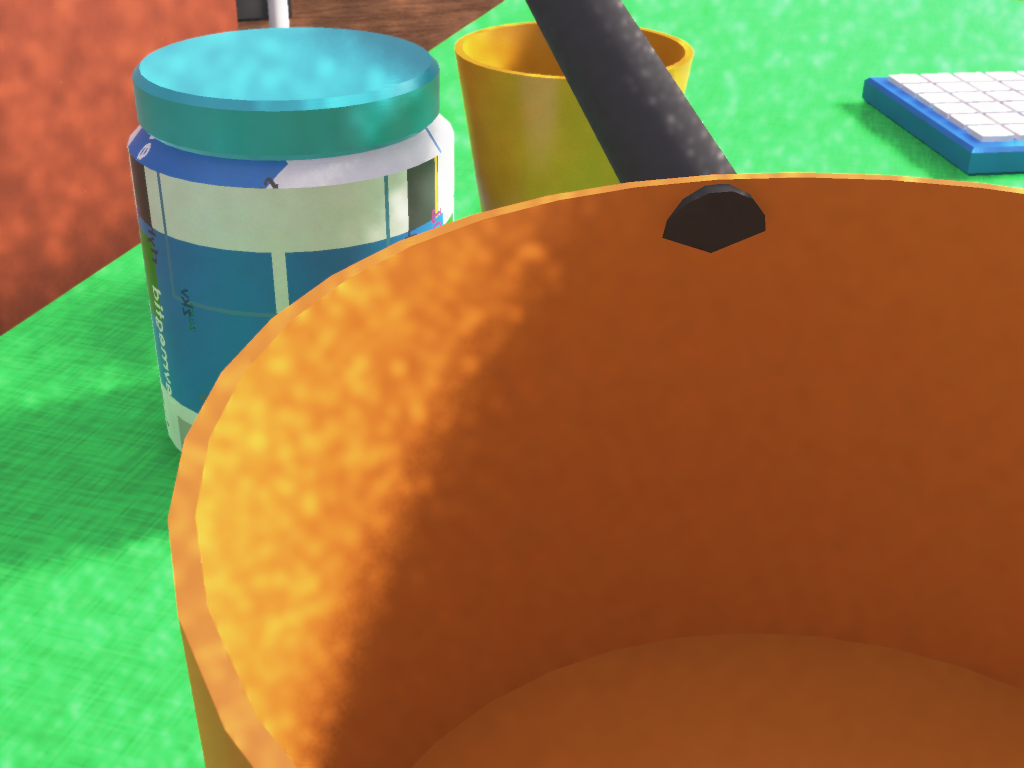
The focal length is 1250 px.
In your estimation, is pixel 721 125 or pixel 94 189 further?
pixel 94 189

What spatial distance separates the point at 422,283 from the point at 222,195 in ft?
0.357

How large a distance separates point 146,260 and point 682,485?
16.0 cm

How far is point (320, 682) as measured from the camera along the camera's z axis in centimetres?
21.2

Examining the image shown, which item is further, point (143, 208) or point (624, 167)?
point (143, 208)

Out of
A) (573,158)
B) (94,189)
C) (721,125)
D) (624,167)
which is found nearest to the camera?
(624,167)

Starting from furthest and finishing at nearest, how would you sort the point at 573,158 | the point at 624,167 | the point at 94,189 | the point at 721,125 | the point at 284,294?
the point at 94,189 → the point at 721,125 → the point at 573,158 → the point at 284,294 → the point at 624,167

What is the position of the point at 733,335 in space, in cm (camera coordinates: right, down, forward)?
(4.6, -1.0, 25.7)

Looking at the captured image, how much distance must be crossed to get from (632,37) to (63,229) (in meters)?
0.766

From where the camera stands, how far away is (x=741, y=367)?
26.0cm

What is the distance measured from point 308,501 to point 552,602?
0.293 feet

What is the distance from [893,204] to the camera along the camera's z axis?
0.800 feet

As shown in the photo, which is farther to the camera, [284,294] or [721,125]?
[721,125]

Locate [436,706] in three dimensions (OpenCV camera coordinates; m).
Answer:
(-0.016, 0.067, 0.257)

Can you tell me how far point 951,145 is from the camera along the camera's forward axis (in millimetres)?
605

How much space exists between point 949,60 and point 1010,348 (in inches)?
23.67

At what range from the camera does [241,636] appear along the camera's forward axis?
0.170 m

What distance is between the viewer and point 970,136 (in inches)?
23.72

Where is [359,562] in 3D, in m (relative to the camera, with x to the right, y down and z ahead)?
(-0.027, 0.031, 0.219)

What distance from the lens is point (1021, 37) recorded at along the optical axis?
2.777ft

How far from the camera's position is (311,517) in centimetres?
20.0

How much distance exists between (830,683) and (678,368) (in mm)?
82

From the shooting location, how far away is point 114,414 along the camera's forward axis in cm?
38.7
